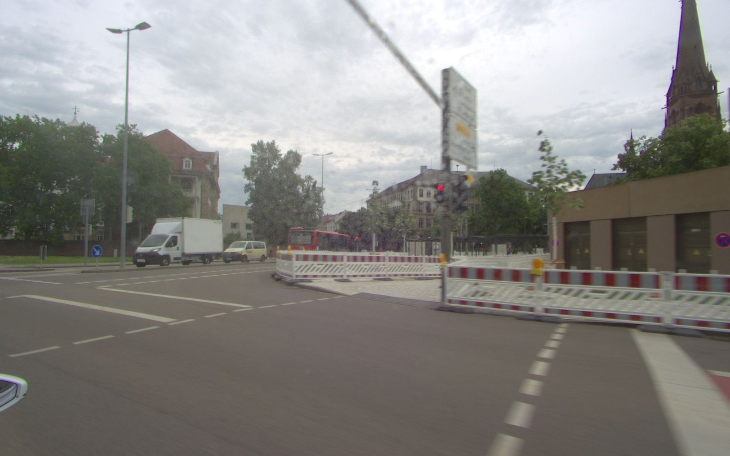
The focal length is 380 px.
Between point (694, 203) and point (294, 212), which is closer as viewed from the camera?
point (694, 203)

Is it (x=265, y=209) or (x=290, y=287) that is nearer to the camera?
(x=290, y=287)

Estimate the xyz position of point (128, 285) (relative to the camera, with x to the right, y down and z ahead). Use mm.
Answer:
(-8206, 1924, 13179)

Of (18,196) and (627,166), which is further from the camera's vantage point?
(627,166)

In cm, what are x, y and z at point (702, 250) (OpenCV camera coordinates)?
(1419, 93, 1605)

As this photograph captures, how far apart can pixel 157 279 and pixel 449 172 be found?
1219 cm

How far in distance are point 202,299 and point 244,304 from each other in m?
1.59

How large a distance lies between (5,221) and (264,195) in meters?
39.1

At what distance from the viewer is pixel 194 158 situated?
2881 inches

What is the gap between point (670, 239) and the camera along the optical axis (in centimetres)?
1698

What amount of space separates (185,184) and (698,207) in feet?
243

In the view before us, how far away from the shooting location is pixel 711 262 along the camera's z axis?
15703 millimetres

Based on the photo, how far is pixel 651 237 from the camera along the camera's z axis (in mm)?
17710

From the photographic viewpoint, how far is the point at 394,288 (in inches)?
514

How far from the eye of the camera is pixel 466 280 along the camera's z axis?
9.00 m

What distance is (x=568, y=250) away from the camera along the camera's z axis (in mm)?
22472

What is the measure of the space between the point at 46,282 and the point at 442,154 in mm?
14498

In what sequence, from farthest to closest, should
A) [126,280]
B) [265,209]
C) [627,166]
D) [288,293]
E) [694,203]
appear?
[265,209], [627,166], [694,203], [126,280], [288,293]

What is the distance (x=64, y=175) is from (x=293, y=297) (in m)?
56.8

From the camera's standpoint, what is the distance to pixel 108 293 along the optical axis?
432 inches

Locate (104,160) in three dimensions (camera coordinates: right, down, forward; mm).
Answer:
(-38244, -9507, 55926)

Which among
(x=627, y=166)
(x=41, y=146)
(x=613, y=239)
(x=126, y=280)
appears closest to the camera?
(x=126, y=280)

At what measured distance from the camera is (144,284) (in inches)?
532
